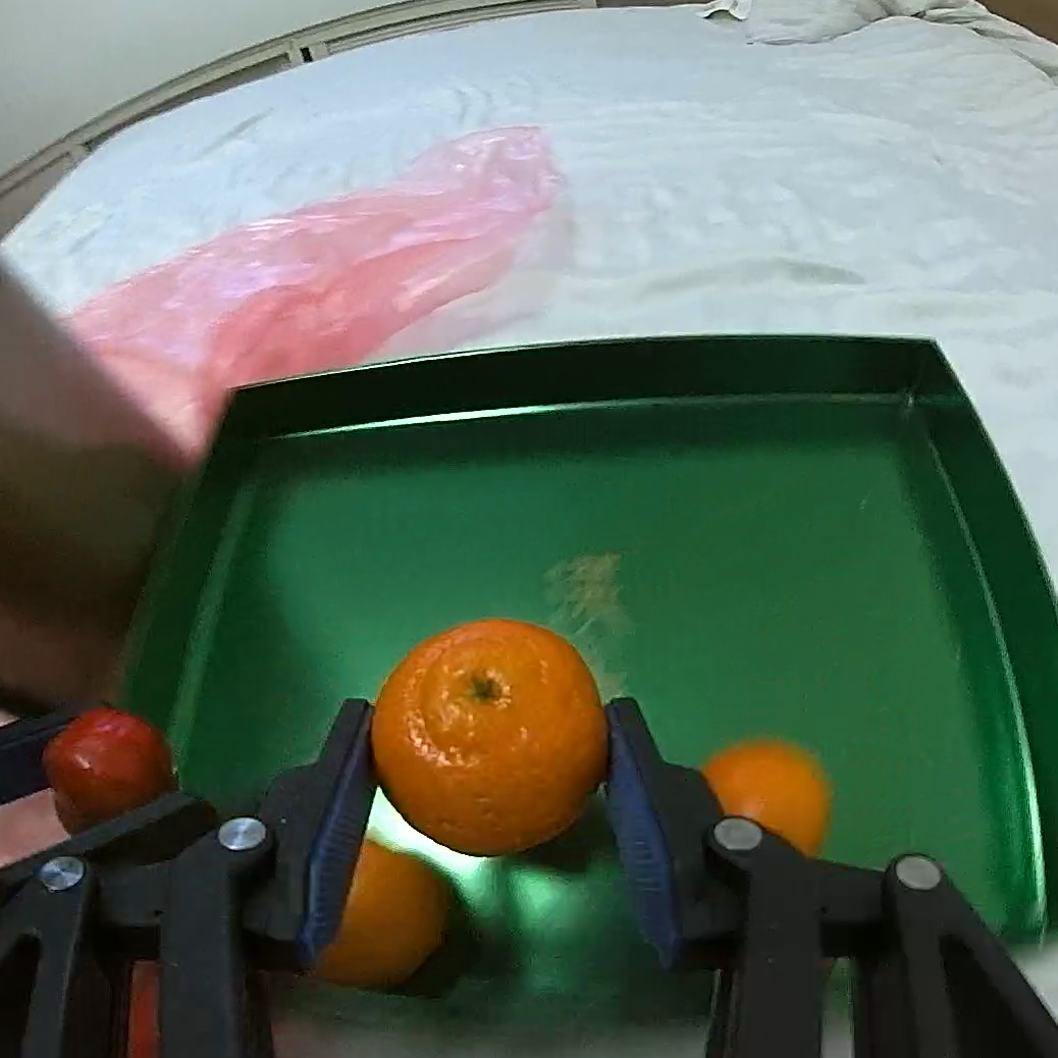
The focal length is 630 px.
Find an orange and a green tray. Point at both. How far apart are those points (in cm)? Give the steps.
Orange: pixel (491, 730), depth ≈ 9.8 cm
Green tray: pixel (786, 536), depth ≈ 19.9 cm
Offset across the image ≈ 10.7 cm
Depth offset = 19.9 - 9.8 = 10.1 cm
Distance = √(offset across the image² + depth offset²) = √(10.7² + 10.1²) = 14.7 cm
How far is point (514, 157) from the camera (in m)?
0.344
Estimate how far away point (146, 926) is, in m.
0.062
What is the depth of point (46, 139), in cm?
131.4
